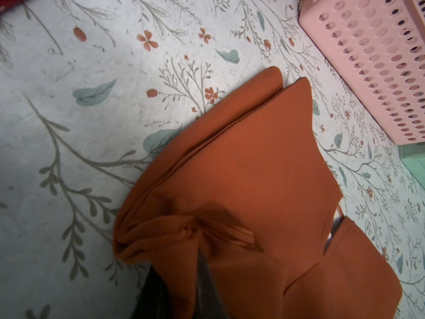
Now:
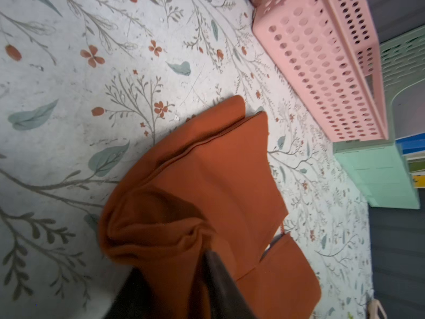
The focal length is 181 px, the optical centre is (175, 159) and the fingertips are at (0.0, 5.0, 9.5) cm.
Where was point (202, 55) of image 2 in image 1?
[250, 44]
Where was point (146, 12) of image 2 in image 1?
[195, 2]
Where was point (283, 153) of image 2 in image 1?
[341, 153]
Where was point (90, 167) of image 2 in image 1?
[145, 148]
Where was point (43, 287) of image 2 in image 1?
[98, 270]
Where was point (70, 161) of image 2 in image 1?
[126, 140]
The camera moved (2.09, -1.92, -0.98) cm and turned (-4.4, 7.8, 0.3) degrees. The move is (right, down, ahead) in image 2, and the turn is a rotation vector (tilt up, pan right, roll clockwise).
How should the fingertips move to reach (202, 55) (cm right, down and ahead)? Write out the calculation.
In image 1: (250, 44)
Lens distortion: small
With the camera's turn undone = (250, 44) rotated by (4.4, -7.8, -0.3) degrees = (225, 29)
Disparity in y = 29 - 55 = -26 px
Pixels from centre = 29 - 159 = -130 px
Depth = (focal length × move down - pixels from centre × move ahead) / disparity = (181 × (-1.92) - (-130) × (-0.98)) / (-26) = (-347.52 - 127.4) / (-26) = -474.92 / (-26) = 18.3 cm
Right of the camera ≈ 2.7 cm
Down from the camera ≈ -9.9 cm
Offset = (right, down, depth) - fingertips = (2.7, -9.9, 18.3) - (0.0, 5.0, 9.5) = (2.7, -14.9, 8.8) cm
Would closing now pinch that exact spot? no
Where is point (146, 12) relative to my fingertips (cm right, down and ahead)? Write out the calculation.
In image 1: (195, 2)
Lens distortion: small
With the camera's turn undone = (195, 2) rotated by (4.4, -7.8, -0.3) degrees = (170, -23)
Disparity in y = -23 - 12 = -35 px
Pixels from centre = -23 - 159 = -182 px
Depth = (focal length × move down - pixels from centre × move ahead) / disparity = (181 × (-1.92) - (-182) × (-0.98)) / (-35) = (-347.52 - 178.36) / (-35) = -525.88 / (-35) = 15.0 cm
Right of the camera ≈ -2.5 cm
Down from the camera ≈ -11.4 cm
Offset = (right, down, depth) - fingertips = (-2.5, -11.4, 15.0) - (0.0, 5.0, 9.5) = (-2.5, -16.4, 5.5) cm
Would closing now pinch that exact spot? no
